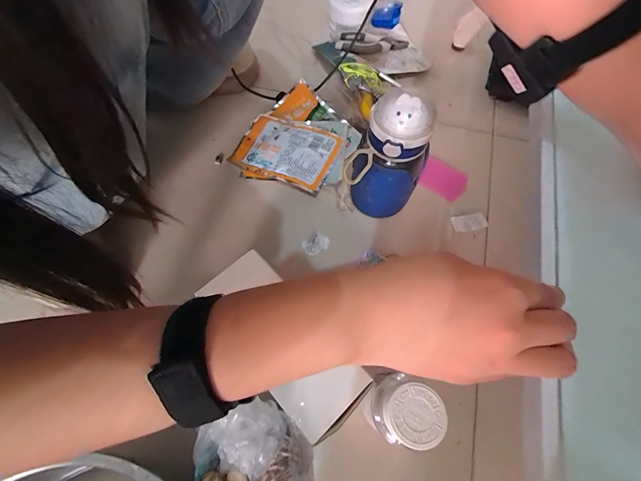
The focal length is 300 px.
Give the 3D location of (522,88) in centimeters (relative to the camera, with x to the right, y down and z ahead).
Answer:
(17.8, -13.5, 27.0)

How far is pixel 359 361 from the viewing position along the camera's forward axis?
0.548ft

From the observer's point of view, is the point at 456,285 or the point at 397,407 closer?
the point at 456,285

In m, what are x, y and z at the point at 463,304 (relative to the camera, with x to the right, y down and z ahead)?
(0.075, 0.033, 0.159)

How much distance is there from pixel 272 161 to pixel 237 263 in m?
0.231

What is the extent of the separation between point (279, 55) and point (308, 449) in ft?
2.265

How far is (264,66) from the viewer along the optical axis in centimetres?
62.1

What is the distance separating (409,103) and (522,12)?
0.128m

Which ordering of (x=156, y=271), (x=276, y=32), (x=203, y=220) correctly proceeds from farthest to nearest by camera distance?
(x=276, y=32)
(x=203, y=220)
(x=156, y=271)

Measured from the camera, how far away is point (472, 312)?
0.513ft

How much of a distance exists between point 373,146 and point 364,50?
36.4 centimetres

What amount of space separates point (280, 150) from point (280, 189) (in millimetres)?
65

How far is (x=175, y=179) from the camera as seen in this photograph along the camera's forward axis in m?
0.490

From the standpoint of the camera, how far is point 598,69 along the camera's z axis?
8.01 inches

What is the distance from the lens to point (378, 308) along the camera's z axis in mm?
166

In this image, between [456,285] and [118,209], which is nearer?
[456,285]

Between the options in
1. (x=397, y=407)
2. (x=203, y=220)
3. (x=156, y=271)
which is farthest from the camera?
(x=203, y=220)

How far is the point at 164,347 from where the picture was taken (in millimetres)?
146

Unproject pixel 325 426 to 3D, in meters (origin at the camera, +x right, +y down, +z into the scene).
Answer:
(0.005, 0.174, 0.280)

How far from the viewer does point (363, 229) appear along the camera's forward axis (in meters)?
0.469

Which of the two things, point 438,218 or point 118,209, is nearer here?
point 118,209

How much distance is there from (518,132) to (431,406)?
0.518 m

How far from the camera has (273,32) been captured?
0.640m
